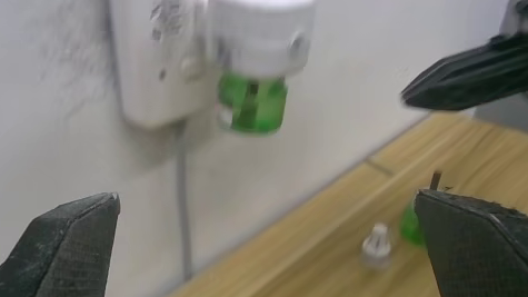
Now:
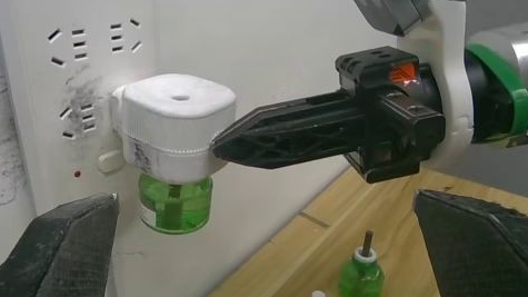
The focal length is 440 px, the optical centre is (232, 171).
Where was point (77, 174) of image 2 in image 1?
[162, 74]
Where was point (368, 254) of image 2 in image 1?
hidden
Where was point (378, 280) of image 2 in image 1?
hidden
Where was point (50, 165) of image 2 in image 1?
[140, 64]
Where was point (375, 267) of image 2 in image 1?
hidden
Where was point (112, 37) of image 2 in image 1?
out of view
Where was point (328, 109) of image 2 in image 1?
moved
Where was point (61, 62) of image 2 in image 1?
out of view
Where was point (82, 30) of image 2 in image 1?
out of view
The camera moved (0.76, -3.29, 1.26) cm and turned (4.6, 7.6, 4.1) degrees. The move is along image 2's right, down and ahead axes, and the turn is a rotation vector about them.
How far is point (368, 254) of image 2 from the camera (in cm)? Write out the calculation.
Same point in image 1: hidden, so can't triangulate
Depth ≈ 42.0 cm
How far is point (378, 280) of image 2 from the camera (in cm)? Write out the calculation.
Same point in image 1: hidden, so can't triangulate
Depth ≈ 41.5 cm
